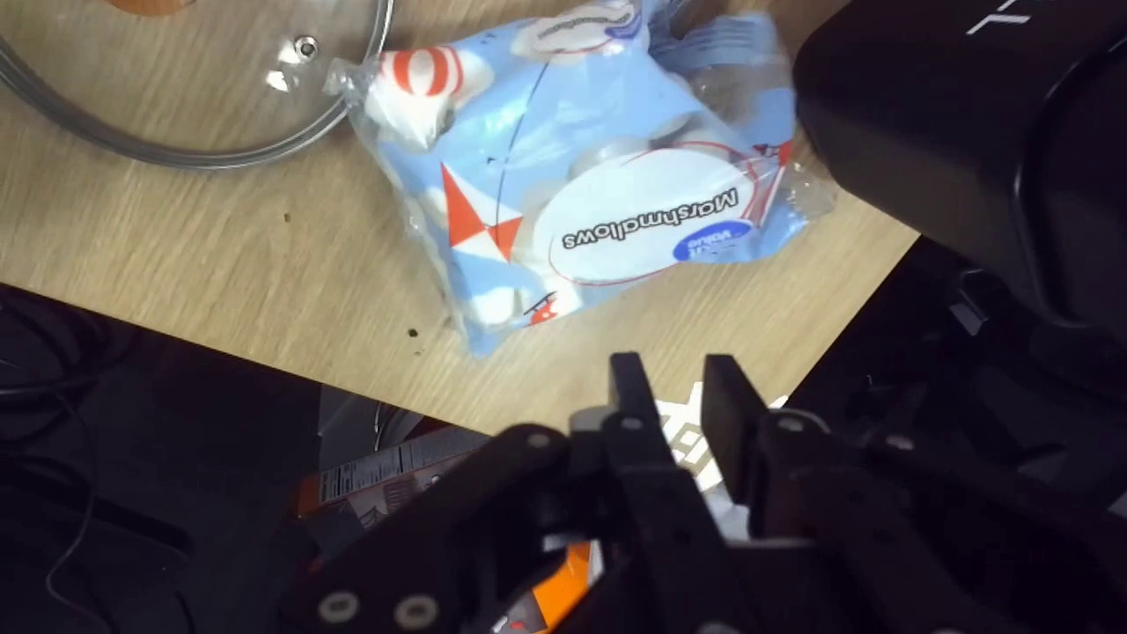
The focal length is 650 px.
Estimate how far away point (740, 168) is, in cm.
30.9
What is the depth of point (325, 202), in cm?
32.6
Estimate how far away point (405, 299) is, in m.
0.36
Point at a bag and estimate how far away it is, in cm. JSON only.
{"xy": [519, 115], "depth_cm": 27.3}
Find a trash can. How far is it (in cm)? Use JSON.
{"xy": [916, 124], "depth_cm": 25.8}
